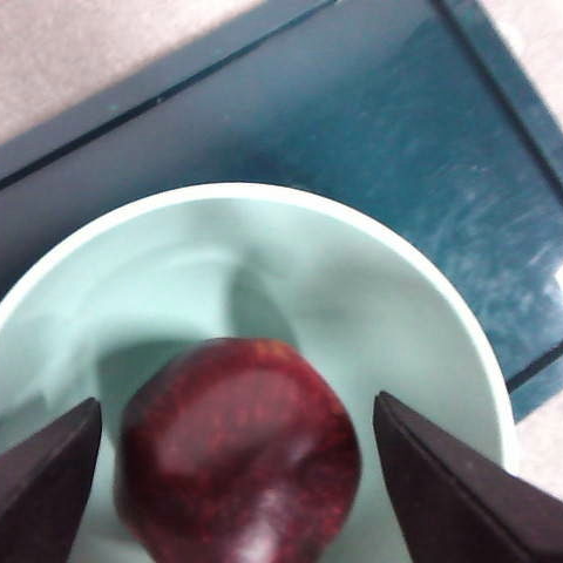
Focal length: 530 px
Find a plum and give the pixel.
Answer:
[242, 463]
